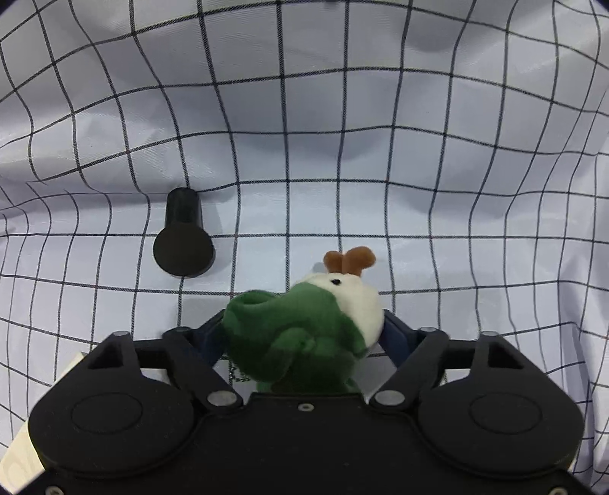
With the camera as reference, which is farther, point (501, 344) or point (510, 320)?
point (510, 320)

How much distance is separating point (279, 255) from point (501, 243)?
180 mm

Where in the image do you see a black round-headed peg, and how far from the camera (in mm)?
(185,236), 160 mm

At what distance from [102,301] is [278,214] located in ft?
0.453

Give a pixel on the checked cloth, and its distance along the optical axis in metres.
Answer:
(343, 152), 0.188 metres

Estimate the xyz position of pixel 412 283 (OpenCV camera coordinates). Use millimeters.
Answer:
(71, 24, 182)

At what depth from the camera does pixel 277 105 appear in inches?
6.10

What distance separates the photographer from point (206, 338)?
0.341 ft

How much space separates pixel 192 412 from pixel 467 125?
0.208 meters

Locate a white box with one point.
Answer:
(23,449)

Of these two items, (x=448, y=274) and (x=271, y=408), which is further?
(x=448, y=274)

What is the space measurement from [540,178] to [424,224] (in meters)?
0.113

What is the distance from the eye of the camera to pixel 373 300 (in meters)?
0.125

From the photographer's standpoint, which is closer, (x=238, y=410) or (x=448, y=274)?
(x=238, y=410)

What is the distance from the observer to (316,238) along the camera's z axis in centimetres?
18.7

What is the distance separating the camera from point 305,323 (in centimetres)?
11.4

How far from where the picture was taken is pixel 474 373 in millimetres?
63

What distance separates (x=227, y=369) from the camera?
0.477 ft

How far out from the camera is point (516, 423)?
0.041 metres

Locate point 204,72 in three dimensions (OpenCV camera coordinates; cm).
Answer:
(-5.8, -9.9, 13.0)
